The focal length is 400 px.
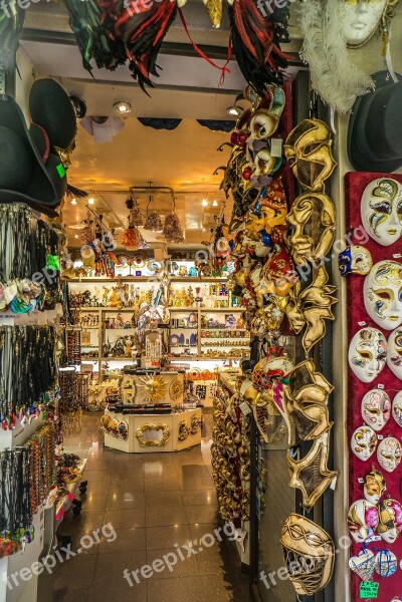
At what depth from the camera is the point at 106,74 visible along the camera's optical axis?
1.65 meters

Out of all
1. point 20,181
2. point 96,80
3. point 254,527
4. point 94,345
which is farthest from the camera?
point 94,345

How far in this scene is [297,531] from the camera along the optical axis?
4.45ft

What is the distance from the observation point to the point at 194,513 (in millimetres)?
3609

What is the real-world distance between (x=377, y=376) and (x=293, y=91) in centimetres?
115

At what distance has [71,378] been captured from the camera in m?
3.09

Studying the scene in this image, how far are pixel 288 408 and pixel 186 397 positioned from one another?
522cm

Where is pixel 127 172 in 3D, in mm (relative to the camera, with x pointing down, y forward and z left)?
(-1278, 3984, 731)

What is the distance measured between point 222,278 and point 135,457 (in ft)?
13.9

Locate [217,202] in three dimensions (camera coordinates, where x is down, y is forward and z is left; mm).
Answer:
(-1199, 4875, -201)

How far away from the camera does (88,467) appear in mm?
4777

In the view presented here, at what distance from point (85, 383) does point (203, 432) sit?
127 inches

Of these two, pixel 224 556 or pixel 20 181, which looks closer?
pixel 20 181

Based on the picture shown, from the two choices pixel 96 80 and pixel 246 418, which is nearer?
pixel 96 80

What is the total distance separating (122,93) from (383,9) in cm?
117

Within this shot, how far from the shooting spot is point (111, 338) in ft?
27.5

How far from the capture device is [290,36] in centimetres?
143

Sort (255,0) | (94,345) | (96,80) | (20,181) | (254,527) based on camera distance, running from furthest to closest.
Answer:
(94,345) > (254,527) > (96,80) > (20,181) > (255,0)

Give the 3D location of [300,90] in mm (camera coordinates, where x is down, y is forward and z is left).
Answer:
(-826, 1579, -392)

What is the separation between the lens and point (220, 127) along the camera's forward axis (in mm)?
2324

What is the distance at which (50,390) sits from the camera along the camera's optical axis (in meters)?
1.72

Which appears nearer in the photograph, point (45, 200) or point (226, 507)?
point (45, 200)

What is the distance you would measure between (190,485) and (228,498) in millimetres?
1431
